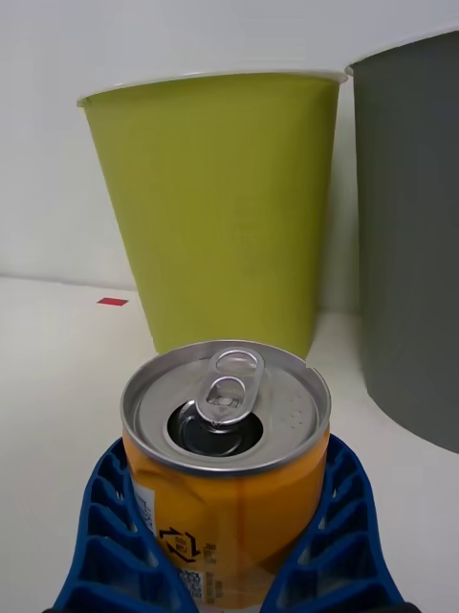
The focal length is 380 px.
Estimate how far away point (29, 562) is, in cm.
20.0
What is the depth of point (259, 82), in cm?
21.3
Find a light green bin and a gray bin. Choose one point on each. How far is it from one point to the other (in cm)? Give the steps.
Light green bin: at (220, 205), depth ~ 24.9 cm
Gray bin: at (406, 113), depth ~ 18.0 cm
Gap in the image plane ~ 9.5 cm
Depth gap = 24.9 - 18.0 = 6.9 cm
Distance = sqrt(gap in the image plane**2 + depth gap**2) = sqrt(9.5**2 + 6.9**2) = 11.7 cm
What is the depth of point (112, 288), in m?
0.58
